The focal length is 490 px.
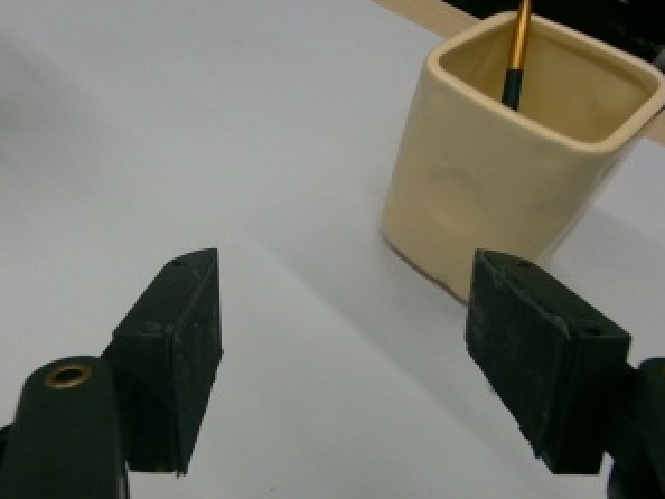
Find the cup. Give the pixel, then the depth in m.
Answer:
(513,155), 0.187 m

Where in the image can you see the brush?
[516,43]

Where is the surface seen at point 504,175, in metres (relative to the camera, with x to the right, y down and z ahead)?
(0.067, -0.029, 0.195)

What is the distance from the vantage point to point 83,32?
388 mm

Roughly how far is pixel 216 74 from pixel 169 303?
33.3 cm

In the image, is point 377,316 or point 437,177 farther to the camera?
point 377,316

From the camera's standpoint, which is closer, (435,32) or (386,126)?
(386,126)

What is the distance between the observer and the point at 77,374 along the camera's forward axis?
0.065 m

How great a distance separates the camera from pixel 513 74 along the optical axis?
0.768ft

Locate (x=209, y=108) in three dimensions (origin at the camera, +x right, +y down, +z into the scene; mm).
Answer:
(-88, -100, 343)

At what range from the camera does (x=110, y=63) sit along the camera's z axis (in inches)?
14.35

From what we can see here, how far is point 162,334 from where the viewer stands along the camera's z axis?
0.066 meters

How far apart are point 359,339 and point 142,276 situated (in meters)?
0.117

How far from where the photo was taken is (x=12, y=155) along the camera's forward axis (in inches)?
11.51

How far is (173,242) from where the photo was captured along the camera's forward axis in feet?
0.869

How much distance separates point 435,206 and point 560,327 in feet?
0.527

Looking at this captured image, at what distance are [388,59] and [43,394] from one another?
401 millimetres

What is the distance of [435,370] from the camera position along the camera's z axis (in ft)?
0.775

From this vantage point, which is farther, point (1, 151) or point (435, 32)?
point (435, 32)
